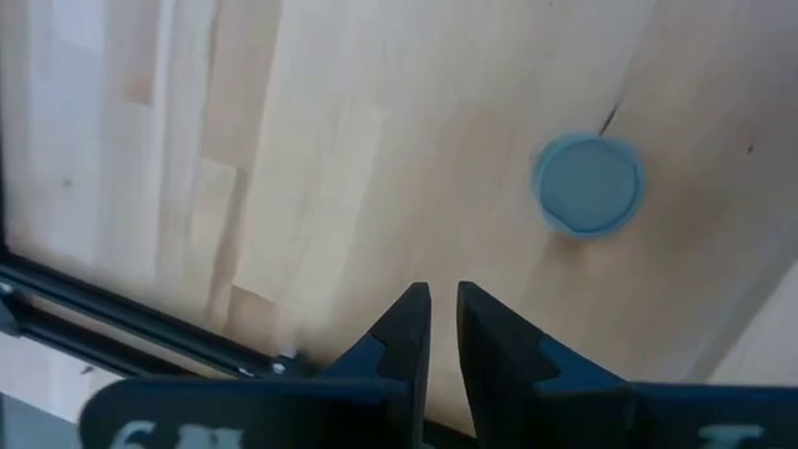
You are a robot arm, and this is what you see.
1. Could you figure out which of the black rail and the pale planked desk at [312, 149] is farther away?
a: the black rail
b: the pale planked desk
a
2. Straight-line distance, the black rail at [122, 308] to the pale planked desk?
a: 18 inches
b: 10 inches
b
3. For the round teal-rimmed can, is its width over 1 inch?
a: No
b: Yes
b
